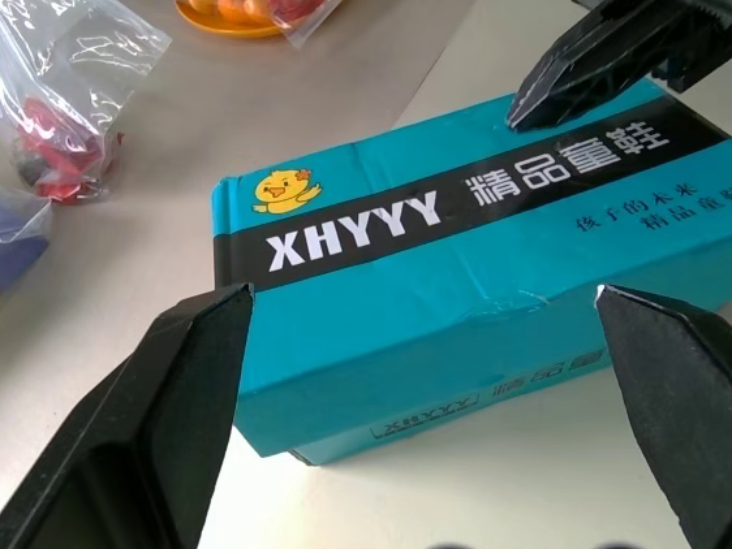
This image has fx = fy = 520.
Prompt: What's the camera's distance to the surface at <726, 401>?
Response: ~65mm

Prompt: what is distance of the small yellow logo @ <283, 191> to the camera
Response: ~238mm

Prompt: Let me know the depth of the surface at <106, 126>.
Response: ~330mm

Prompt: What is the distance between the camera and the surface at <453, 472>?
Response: ~249mm

